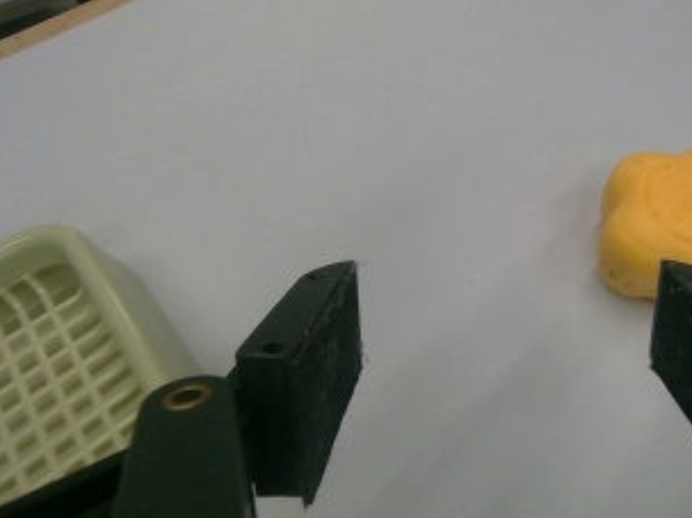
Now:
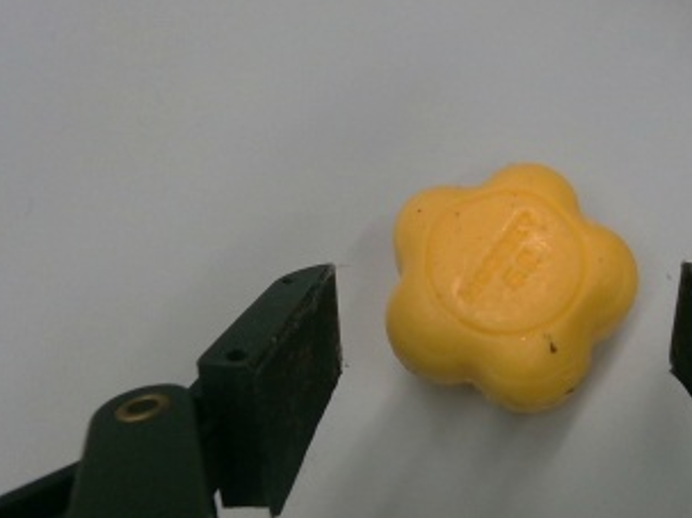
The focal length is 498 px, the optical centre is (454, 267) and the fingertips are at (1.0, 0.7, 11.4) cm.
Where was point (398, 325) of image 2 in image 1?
[621, 230]
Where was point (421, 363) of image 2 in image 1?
[632, 262]
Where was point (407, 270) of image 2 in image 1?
[628, 198]
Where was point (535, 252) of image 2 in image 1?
out of view
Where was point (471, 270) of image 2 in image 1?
[678, 202]
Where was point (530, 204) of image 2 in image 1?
out of view
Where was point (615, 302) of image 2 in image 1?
out of view
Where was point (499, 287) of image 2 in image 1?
out of view
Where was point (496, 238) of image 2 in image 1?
out of view
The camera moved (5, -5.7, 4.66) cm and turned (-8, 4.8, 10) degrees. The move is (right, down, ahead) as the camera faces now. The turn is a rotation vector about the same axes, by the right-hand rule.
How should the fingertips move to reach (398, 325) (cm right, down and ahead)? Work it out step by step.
In image 1: (621, 230)
Lens distortion: small
Corrected for the turn = (621, 230) rotated by (8, -4.8, -10) degrees = (564, 136)
Parallax in y = 136 − 325 = -189 px
Pixels from centre = 136 − 267 = -131 px
Depth = (focal length × move down − pixels from centre × move ahead) / parallax = (498 × (-5.7) − (-131) × 4.66) / (-189) = (-2838.6 − (-610.46)) / (-189) = -2228.14 / (-189) = 11.8 cm
Right of the camera = (x − centre x) × depth / focal length = (398 − 454) × 11.8 / 498 = -1.3 cm
Down from the camera = (y − centre y) × depth / focal length = (325 − 267) × 11.8 / 498 = 1.4 cm
Offset = (right, down, depth) − fingertips = (-1.3, 1.4, 11.8) − (1.0, 0.7, 11.4) = (-2.3, 0.7, 0.4) cm
Between the fingers? maybe
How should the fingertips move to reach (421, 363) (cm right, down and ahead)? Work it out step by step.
In image 1: (632, 262)
Lens distortion: small
Corrected for the turn = (632, 262) rotated by (8, -4.8, -10) degrees = (579, 166)
Parallax in y = 166 − 363 = -197 px
Pixels from centre = 166 − 267 = -101 px
Depth = (focal length × move down − pixels from centre × move ahead) / parallax = (498 × (-5.7) − (-101) × 4.66) / (-197) = (-2838.6 − (-470.66)) / (-197) = -2367.94 / (-197) = 12.0 cm
Right of the camera = (x − centre x) × depth / focal length = (421 − 454) × 12.0 / 498 = -0.8 cm
Down from the camera = (y − centre y) × depth / focal length = (363 − 267) × 12.0 / 498 = 2.3 cm
Offset = (right, down, depth) − fingertips = (-0.8, 2.3, 12.0) − (1.0, 0.7, 11.4) = (-1.8, 1.6, 0.6) cm
Between the fingers? maybe
